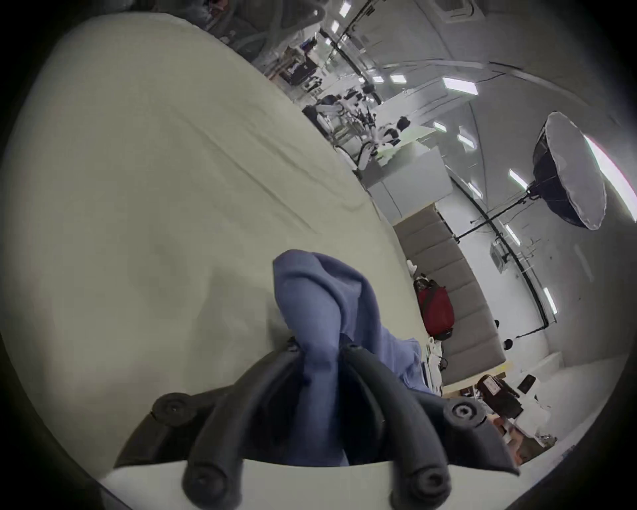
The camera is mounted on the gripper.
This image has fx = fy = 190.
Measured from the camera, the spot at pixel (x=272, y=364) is 7.4 centimeters away.
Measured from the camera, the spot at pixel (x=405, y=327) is 45.6 centimeters away.
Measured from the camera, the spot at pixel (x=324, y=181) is 42.5 centimeters away.
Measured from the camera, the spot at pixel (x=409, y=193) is 310.4 centimeters away.
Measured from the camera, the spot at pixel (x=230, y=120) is 20.9 centimeters away.
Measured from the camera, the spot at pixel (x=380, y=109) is 428.5 centimeters away.
